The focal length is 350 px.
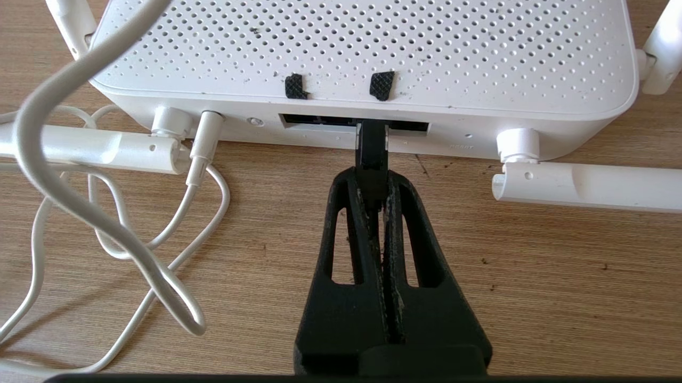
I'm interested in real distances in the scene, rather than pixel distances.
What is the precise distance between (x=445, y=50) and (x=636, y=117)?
0.097m

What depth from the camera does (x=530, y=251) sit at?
5.38 inches

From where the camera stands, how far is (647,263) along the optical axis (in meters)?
0.131

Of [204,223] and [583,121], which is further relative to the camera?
[204,223]

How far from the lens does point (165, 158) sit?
0.127 metres

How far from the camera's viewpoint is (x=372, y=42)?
123 millimetres

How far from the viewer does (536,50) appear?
0.382ft

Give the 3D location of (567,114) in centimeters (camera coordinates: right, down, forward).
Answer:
(7.2, -2.6, 11.0)

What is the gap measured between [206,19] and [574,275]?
0.173m

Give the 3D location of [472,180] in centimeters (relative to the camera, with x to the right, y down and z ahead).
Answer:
(5.6, -0.6, 15.0)

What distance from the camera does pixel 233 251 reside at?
151 mm

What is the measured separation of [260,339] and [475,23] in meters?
0.144

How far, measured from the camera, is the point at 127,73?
12.8cm

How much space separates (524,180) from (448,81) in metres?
0.041

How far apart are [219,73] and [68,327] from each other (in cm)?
12.8

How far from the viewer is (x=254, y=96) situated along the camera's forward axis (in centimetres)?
12.1

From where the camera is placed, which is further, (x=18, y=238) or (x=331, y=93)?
(x=18, y=238)

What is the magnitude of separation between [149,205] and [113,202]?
0.019m

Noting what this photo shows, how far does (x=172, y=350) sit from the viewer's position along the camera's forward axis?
0.141 m

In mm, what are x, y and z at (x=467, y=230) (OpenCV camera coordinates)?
(52, 15, 143)
